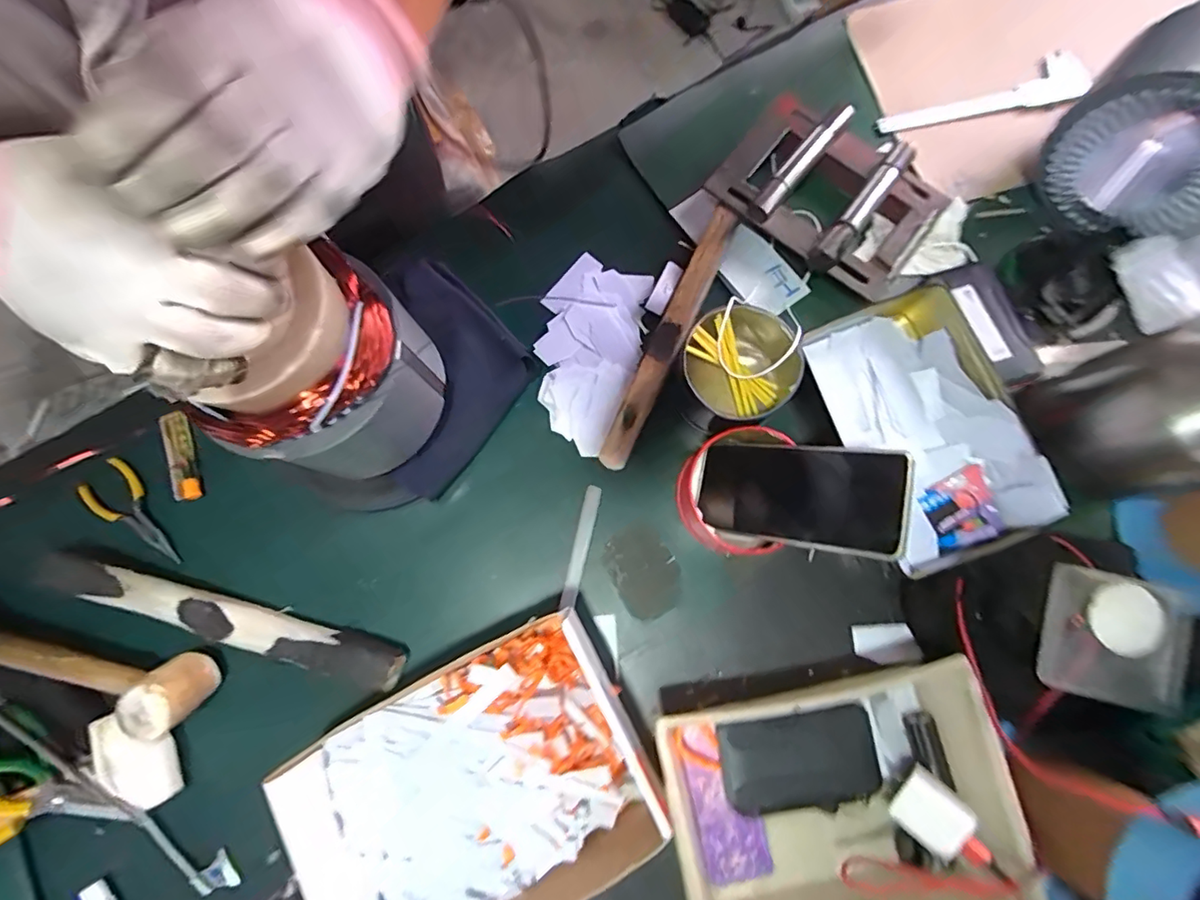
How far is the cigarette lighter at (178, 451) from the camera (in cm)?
49.6
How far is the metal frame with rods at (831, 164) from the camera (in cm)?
50.7
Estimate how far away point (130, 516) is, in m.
0.48
